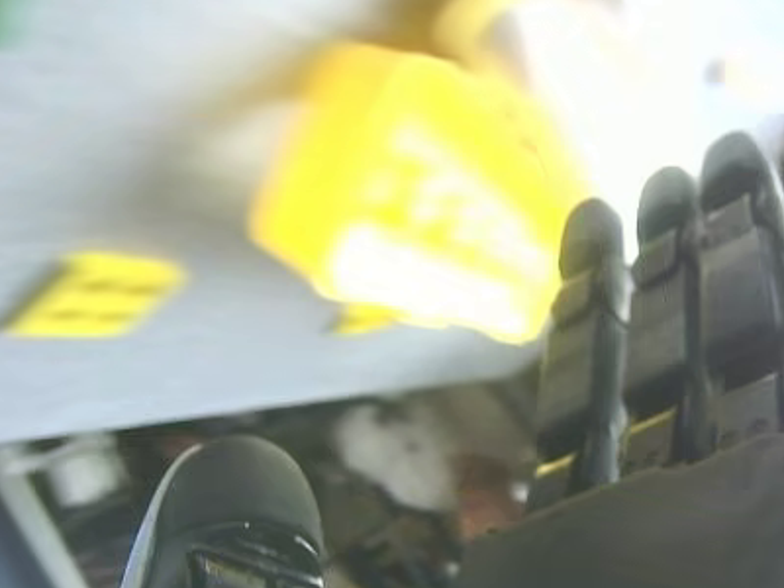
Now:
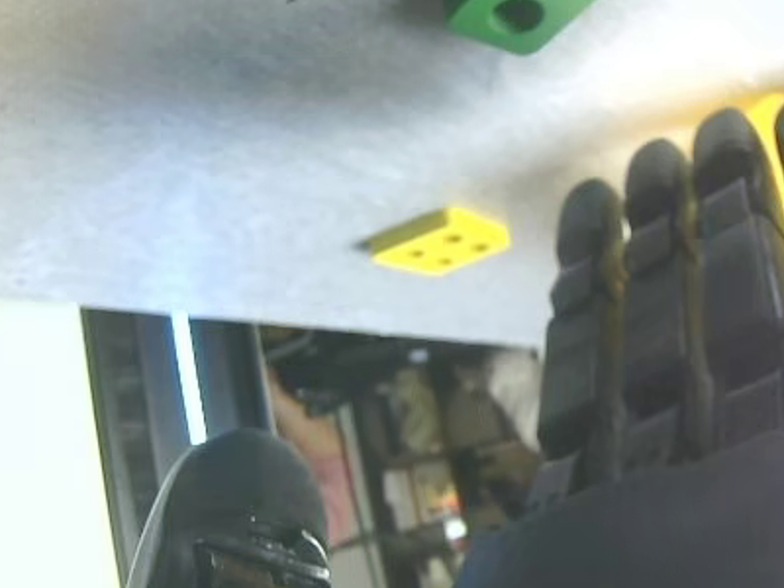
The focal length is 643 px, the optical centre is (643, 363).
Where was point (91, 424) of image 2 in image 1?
out of view
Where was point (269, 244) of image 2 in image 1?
out of view
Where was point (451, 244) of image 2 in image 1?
[98, 293]
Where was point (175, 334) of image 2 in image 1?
out of view
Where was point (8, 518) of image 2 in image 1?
out of view
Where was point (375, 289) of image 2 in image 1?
[59, 374]
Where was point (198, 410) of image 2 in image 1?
out of view
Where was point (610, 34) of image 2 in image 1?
[111, 13]
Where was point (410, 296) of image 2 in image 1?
[111, 373]
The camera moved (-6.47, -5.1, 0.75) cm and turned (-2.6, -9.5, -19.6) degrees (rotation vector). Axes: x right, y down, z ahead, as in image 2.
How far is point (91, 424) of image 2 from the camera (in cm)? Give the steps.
Same point in image 1: out of view, so can't triangulate
Depth by eye: about 42.0 cm
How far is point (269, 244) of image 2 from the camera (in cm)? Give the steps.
Same point in image 1: out of view, so can't triangulate
Depth by eye: about 23.9 cm
